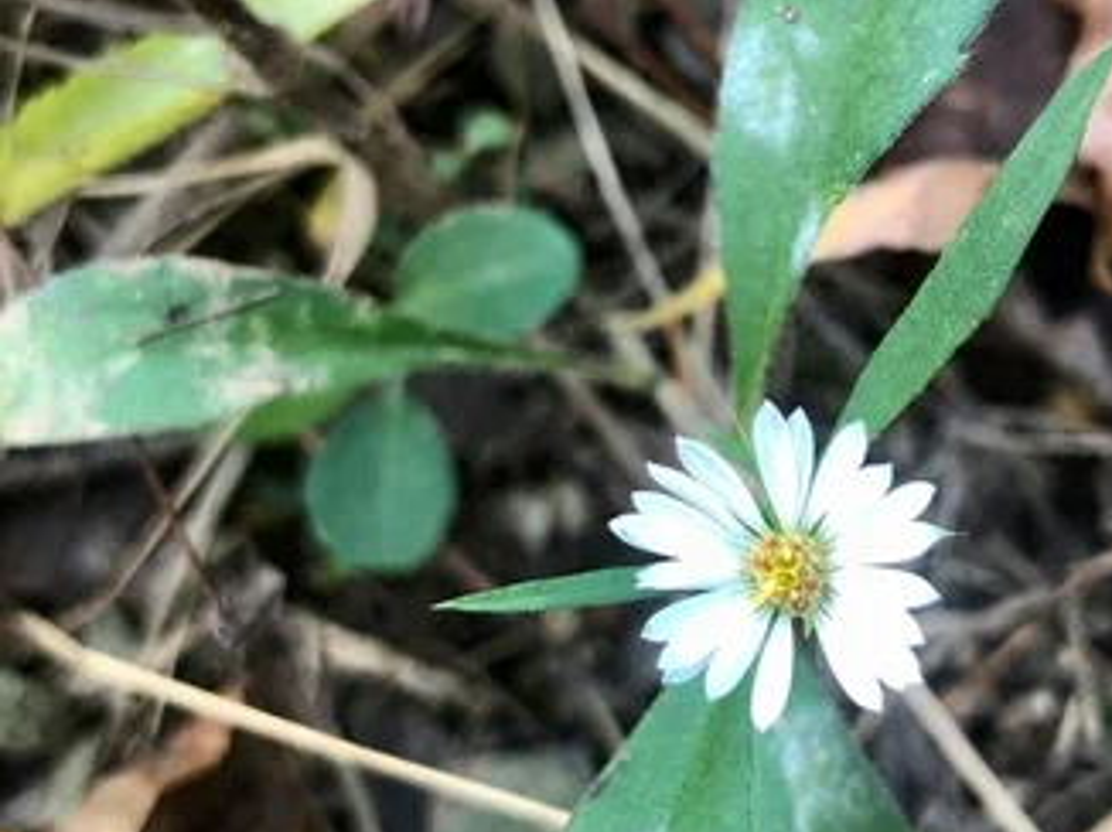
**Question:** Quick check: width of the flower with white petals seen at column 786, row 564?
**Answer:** roughly 2.1cm

